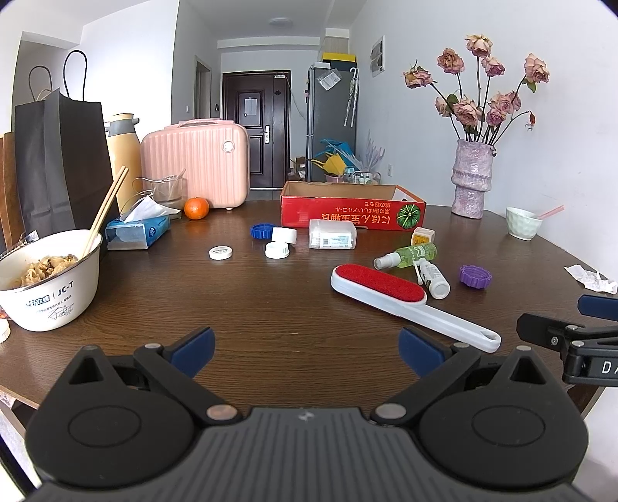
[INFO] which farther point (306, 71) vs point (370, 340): point (306, 71)
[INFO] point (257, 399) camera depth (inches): 8.5
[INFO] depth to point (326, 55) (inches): 110.2
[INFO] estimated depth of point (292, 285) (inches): 15.5
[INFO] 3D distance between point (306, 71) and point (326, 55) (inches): 58.7
